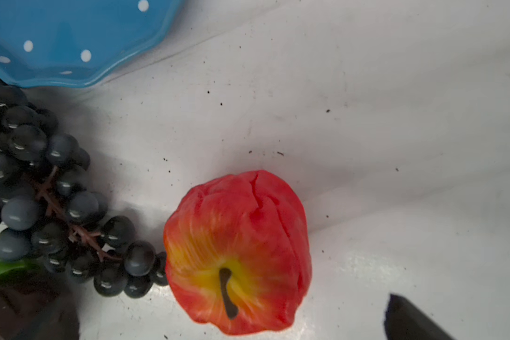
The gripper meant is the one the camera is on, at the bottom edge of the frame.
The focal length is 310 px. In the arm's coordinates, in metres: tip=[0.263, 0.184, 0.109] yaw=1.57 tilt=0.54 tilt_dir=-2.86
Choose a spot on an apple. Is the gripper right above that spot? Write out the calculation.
Apple: at (239, 265)
Spot straight below the gripper: (245, 281)
Gap right in the picture: about -0.002 m
Gap up in the picture: about 0.006 m
Picture right, in the arm's axes = (cos(yaw), sin(yaw)) = (cos(1.57), sin(1.57)) = (0.001, 1.000)
Picture up, in the arm's axes = (-sin(yaw), cos(yaw)) = (-1.000, 0.001)
Move = gap right * picture right + gap up * picture up = -0.002 * (0.001, 1.000) + 0.006 * (-1.000, 0.001) = (-0.006, -0.002) m
Goal = tip + move = (0.263, 0.184) + (-0.006, -0.002) = (0.257, 0.182) m
Distance to move = sqrt((-0.006)^2 + (-0.002)^2) = 0.006 m
Lined up (within 0.02 m)? 0.006 < 0.02, so yes
